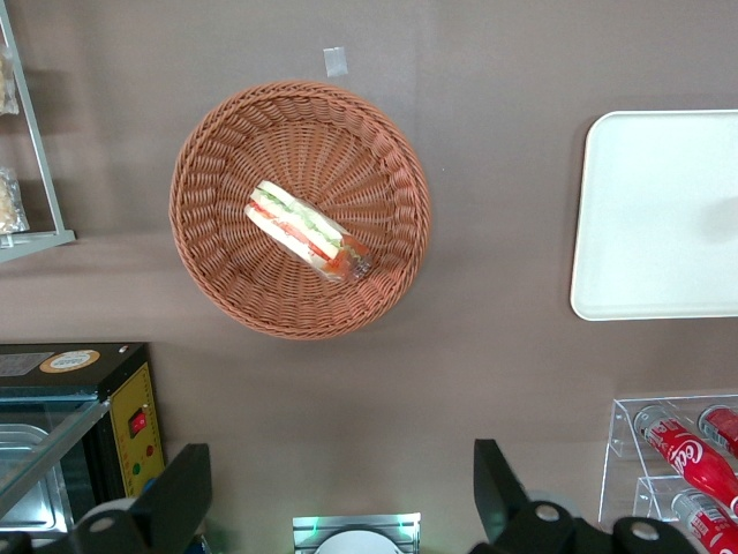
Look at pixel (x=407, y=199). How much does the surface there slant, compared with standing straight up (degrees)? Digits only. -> 30
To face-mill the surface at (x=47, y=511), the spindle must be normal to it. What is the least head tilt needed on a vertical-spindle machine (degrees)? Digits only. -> 14
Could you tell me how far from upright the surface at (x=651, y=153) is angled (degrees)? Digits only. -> 90
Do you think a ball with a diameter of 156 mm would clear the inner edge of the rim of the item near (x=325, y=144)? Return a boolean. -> true
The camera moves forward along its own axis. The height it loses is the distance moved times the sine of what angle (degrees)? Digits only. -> 75
